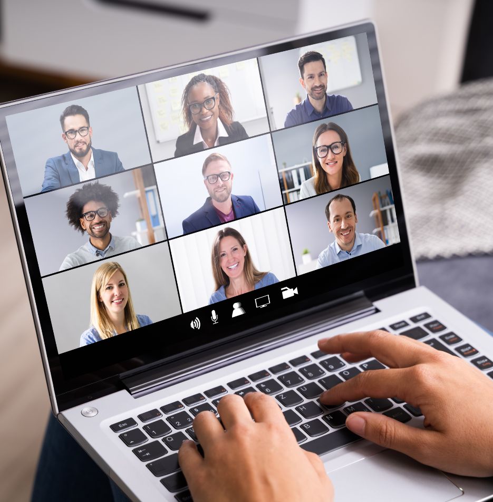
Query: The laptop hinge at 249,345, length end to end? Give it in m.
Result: Somewhere around 0.245 m.
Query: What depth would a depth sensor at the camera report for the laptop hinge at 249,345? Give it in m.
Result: Roughly 0.864 m.
